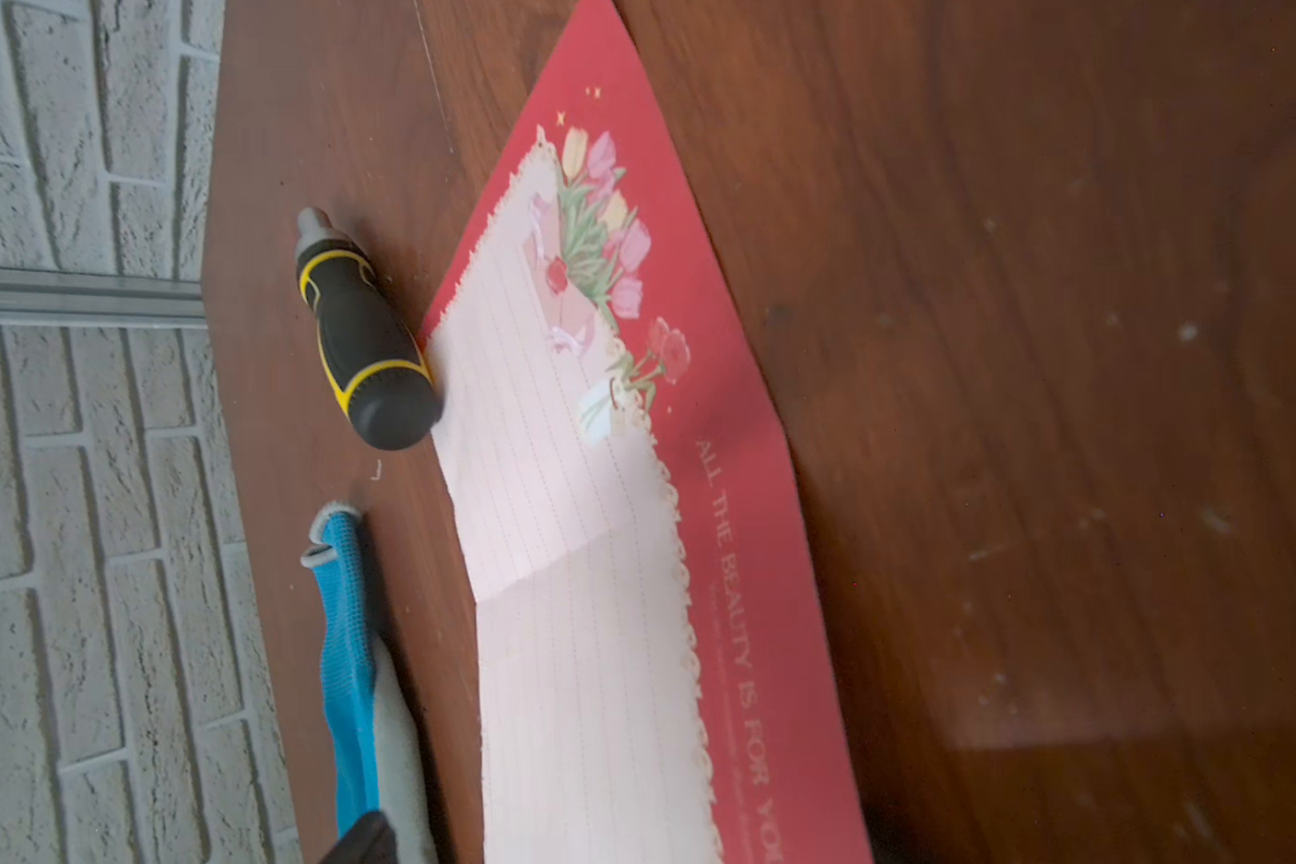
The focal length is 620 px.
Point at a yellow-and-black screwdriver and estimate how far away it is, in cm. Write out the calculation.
Pixel: (371, 355)
Edges: (319, 346), (394, 309)
Span in the image = sqrt((394 - 319)^2 + (346 - 309)^2) = 84 px
Physical span: about 2.4 cm
Distance = focal length * physical span / span in the image = 620 * 2.4 / 84 = 17.7 cm
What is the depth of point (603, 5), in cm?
11.8
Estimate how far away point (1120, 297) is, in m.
0.064
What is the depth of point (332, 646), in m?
0.289
